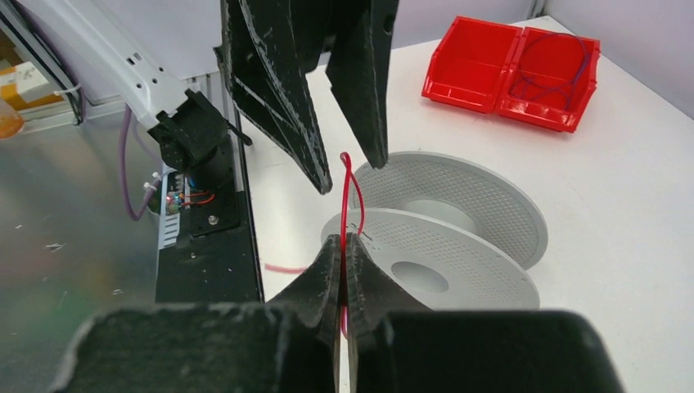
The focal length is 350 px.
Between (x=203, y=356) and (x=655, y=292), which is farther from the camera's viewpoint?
(x=655, y=292)

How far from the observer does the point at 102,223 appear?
1.724 feet

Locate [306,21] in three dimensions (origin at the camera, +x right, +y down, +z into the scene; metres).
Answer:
(-0.018, -0.083, 0.168)

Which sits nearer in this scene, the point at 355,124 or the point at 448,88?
the point at 355,124

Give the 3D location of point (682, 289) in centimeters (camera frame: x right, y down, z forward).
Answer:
(38.9, 10.9, 39.8)

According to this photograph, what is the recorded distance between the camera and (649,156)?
516 millimetres

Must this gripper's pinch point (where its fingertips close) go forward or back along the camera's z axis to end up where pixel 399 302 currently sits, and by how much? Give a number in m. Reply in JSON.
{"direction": "back", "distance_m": 0.073}

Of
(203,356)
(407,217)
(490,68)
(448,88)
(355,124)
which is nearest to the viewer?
(203,356)

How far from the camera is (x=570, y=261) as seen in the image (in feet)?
1.404

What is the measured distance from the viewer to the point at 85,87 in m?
0.687

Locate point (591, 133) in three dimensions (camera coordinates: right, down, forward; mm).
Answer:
(394, -99, 555)

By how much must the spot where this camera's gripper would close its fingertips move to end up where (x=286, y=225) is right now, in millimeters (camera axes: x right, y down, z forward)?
(-80, 24, 345)

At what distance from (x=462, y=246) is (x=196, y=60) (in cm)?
68.9

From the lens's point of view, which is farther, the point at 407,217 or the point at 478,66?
the point at 478,66

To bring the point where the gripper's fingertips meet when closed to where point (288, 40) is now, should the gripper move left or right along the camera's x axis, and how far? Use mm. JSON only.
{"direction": "left", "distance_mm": 23}

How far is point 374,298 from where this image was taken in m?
0.079

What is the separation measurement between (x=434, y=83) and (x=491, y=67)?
0.481 feet

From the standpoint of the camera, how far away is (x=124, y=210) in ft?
1.764

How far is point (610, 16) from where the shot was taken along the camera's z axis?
666mm

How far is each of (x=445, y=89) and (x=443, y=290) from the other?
0.378 metres

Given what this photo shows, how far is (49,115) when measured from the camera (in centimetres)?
70.1

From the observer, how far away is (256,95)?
190 millimetres

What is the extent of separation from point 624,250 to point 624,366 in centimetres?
14.6

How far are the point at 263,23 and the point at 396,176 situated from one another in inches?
8.05

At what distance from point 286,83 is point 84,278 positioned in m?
0.480

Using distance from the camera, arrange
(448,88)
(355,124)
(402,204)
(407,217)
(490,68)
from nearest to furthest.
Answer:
(355,124)
(407,217)
(402,204)
(448,88)
(490,68)

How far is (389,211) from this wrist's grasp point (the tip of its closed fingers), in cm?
11.3
